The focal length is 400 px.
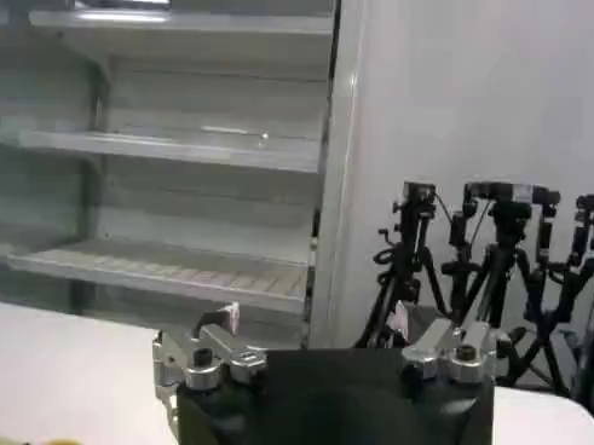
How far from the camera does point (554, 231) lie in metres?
1.44

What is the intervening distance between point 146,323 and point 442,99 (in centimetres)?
137.2

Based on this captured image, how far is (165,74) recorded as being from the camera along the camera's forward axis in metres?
1.50

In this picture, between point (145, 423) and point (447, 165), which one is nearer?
point (145, 423)

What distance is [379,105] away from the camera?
4.888 feet

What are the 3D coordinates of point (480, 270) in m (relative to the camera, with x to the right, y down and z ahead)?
(0.521, 0.135, 1.111)

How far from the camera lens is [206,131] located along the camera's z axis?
1.48 metres

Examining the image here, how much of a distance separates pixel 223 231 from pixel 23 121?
2.272 ft

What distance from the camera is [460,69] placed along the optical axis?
1.44m

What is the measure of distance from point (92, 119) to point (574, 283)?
5.636 feet

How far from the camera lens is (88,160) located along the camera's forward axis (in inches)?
59.12

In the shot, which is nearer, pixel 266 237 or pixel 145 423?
pixel 145 423

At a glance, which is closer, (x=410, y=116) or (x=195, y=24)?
(x=195, y=24)

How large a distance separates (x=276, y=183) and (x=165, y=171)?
42.3 centimetres

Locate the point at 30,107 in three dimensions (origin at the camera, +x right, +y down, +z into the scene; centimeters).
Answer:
(-81.3, -35.2, 125.1)

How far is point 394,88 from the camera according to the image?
147.8cm

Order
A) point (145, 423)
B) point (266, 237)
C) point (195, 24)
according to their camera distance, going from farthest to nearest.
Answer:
point (266, 237) → point (195, 24) → point (145, 423)

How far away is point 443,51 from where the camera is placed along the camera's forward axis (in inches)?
56.85

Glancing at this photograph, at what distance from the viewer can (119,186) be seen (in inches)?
60.43

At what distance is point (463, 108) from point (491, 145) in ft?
0.56

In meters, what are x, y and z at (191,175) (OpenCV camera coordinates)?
(-0.382, -0.169, 1.478)

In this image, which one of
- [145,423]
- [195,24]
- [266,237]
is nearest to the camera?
[145,423]

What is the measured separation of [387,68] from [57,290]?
144.3 cm
